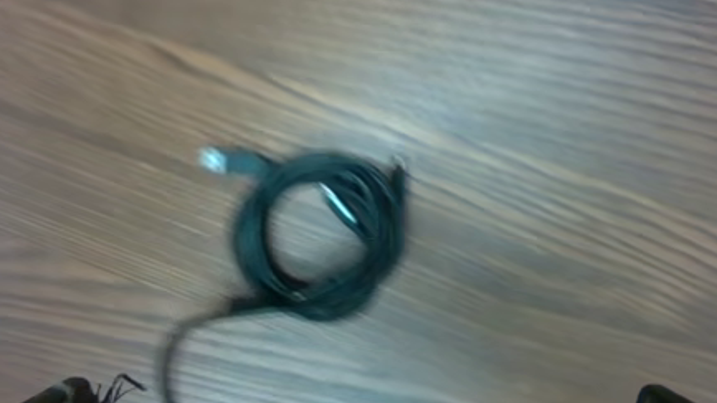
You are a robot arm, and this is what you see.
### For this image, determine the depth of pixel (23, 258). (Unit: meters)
Roughly 0.381m.

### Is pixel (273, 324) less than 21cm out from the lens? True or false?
false

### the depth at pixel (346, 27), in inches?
Roughly 13.4in from the viewpoint.

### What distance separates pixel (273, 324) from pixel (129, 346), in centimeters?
Estimated: 10.6cm.

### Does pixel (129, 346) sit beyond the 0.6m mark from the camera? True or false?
false

